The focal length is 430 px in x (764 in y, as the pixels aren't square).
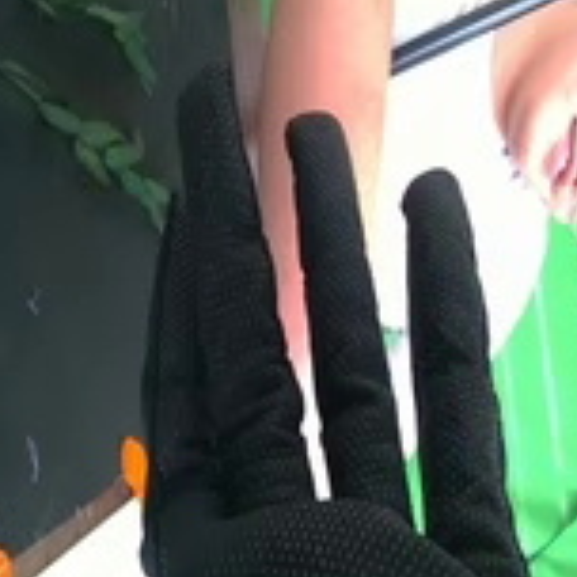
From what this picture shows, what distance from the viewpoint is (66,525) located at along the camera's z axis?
0.17 meters

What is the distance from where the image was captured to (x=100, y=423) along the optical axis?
0.641 ft

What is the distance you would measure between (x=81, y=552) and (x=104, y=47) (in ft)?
0.45

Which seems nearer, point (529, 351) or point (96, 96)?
point (96, 96)

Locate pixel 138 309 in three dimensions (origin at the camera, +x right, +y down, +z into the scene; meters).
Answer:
(-0.077, 0.006, 0.230)

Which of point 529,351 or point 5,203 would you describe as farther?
point 529,351

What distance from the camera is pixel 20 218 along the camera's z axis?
16.9 cm

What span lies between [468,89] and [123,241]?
48.1cm

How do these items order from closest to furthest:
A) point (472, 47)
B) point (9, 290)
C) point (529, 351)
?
point (9, 290) → point (472, 47) → point (529, 351)

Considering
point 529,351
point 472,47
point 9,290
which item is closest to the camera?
point 9,290

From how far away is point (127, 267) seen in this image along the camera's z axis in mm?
224

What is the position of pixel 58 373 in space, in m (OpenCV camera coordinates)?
(-0.090, 0.019, 0.177)

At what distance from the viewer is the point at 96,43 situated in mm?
219

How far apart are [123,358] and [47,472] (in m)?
0.05

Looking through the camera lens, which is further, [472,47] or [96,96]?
[472,47]

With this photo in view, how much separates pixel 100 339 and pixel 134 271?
0.112 feet

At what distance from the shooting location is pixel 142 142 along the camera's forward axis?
0.812 ft

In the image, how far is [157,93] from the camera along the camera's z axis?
26.9cm

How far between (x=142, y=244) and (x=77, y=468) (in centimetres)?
8.0

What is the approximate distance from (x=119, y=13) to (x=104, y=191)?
5.9 cm

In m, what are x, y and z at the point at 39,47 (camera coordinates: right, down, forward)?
(-0.100, -0.055, 0.185)

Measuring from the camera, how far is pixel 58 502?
0.17m

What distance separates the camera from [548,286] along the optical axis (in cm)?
120.0
